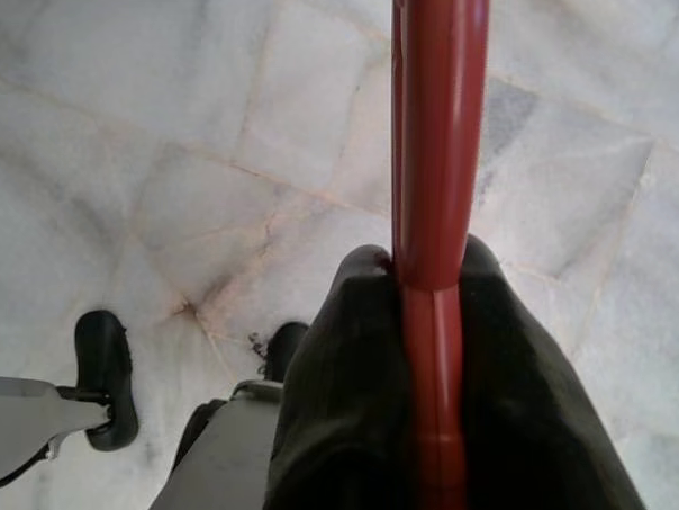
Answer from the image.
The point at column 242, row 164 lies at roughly 64.8 centimetres from the camera.
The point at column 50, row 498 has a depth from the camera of 64.8 centimetres.
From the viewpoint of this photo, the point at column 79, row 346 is 62.7 centimetres away.
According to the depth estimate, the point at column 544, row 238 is 65.1 centimetres from the camera.
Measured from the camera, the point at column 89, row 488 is 64.7 centimetres away.
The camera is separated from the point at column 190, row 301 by 64.7 centimetres.
